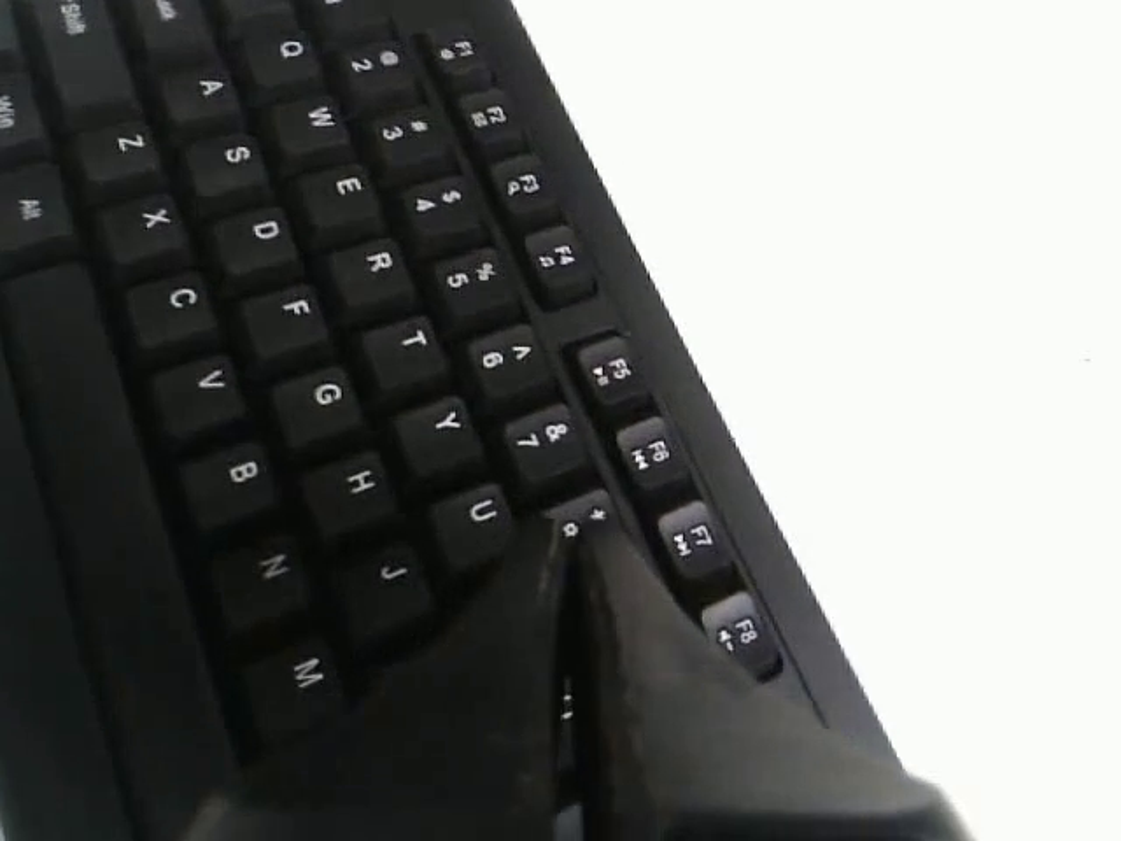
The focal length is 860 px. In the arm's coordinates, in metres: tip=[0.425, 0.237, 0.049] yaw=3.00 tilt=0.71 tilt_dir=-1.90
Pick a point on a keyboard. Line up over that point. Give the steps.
Keyboard: at (265, 314)
Going straight down, the gripper lands at: (529, 640)
Error right in the picture ≈ -0.054 m
Error up in the picture ≈ 0.061 m
Picture right, in the arm's axes = (cos(yaw), sin(yaw)) = (cos(3.00), sin(3.00)) = (-0.990, 0.141)
Picture up, in the arm's axes = (-sin(yaw), cos(yaw)) = (-0.141, -0.990)
Move = error right × picture right + error up × picture up = -0.054 × (-0.990, 0.141) + 0.061 × (-0.141, -0.990) = (0.045, -0.068) m
Goal = tip + move = (0.425, 0.237) + (0.045, -0.068) = (0.470, 0.169) m
Length of the move = √(0.045² + (-0.068)²) = 0.082 m
Lined up already (within 0.02 m)? 0.082 ≥ 0.02, so no
